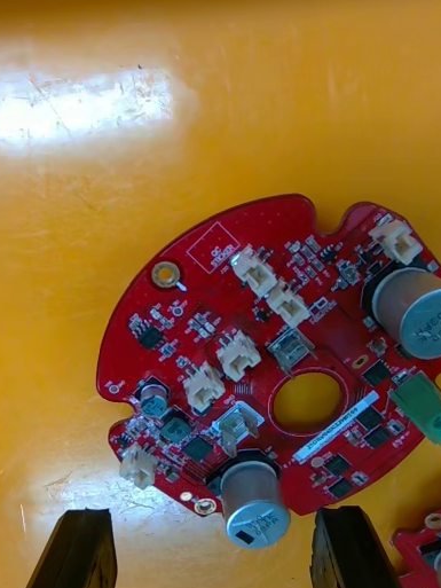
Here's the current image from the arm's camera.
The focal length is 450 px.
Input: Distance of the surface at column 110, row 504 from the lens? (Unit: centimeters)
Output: 13.2 cm.
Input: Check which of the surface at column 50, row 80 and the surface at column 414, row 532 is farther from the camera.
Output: The surface at column 414, row 532.
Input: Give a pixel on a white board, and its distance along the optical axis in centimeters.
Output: No white board visible.
